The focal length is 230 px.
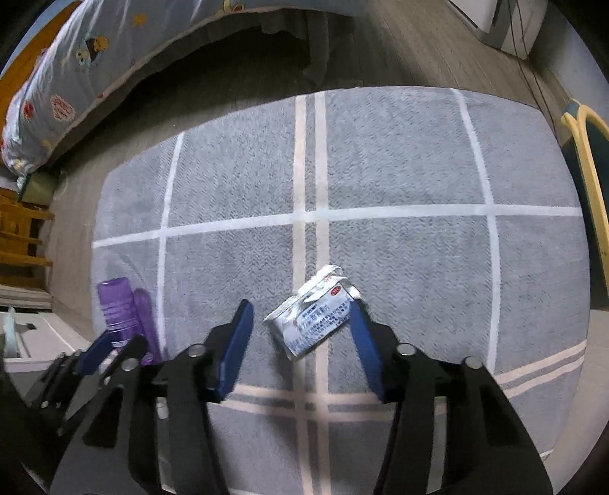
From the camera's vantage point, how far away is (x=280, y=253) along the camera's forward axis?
148mm

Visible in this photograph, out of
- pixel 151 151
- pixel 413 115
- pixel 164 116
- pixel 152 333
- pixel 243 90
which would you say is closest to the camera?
pixel 413 115

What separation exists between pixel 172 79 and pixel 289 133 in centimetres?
79.4

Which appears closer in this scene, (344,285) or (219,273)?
(344,285)

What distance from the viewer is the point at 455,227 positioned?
12.4 cm

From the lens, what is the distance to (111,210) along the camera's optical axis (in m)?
0.196

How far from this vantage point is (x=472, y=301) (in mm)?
115

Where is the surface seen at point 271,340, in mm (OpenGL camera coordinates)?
(-20, -59, -142)

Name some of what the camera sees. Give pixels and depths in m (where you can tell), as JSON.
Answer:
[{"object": "rug", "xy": [400, 160], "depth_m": 0.137}, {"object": "packet", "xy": [314, 314], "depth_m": 0.131}, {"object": "bed", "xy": [95, 61]}, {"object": "yellow-rimmed bin", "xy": [588, 152]}]

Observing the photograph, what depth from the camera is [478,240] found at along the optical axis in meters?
0.119

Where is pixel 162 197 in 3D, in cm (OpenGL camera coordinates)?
(-12.4, 4.7, -17.8)

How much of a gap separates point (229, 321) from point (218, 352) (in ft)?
0.248

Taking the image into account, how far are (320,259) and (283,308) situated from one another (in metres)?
0.037

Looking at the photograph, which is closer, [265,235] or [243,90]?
[265,235]

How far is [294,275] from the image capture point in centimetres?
14.5

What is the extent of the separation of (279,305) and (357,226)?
6.9 cm

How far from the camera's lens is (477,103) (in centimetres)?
12.4

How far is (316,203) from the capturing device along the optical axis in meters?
0.147
